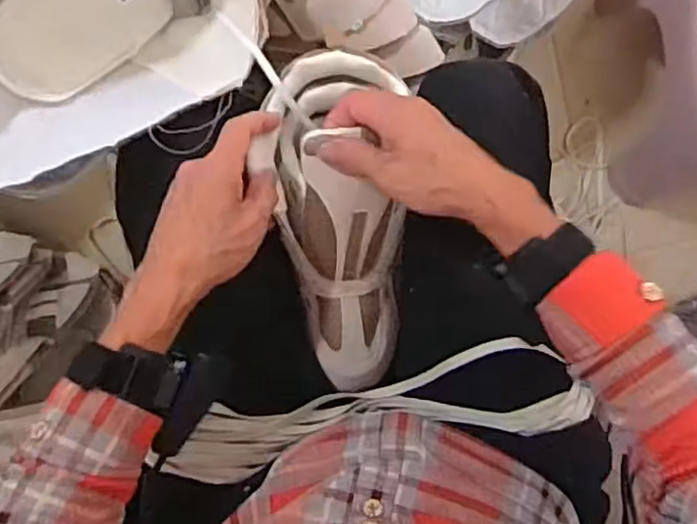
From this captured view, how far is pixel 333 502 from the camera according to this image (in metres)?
0.403

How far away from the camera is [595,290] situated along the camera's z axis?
37.6cm

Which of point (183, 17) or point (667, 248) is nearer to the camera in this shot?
point (183, 17)

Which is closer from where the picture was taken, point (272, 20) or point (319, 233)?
point (319, 233)

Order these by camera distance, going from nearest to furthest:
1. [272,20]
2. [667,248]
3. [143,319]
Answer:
[143,319]
[272,20]
[667,248]

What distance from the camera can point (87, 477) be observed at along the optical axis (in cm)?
37.4

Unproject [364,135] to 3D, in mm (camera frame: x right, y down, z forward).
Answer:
(11, -82, 439)

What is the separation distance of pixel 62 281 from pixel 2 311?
0.130 metres

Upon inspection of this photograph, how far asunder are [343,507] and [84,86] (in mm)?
345

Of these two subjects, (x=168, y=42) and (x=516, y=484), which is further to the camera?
(x=168, y=42)

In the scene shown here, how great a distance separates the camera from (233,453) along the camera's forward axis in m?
0.484

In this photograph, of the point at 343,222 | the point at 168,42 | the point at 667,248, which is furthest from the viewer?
the point at 667,248

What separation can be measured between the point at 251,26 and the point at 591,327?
0.314 meters

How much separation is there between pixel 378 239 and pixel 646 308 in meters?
0.200

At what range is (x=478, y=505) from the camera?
0.414 metres

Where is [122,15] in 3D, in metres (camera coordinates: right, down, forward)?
(-0.165, -0.181, 0.510)

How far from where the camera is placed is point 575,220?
2.926 feet

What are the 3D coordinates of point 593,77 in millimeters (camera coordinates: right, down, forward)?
(333, -249, 896)

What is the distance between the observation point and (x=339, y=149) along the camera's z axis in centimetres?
43.5

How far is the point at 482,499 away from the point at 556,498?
0.060 meters

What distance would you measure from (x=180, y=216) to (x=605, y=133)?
674 millimetres

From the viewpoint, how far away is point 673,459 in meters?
0.350

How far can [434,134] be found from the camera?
413 mm
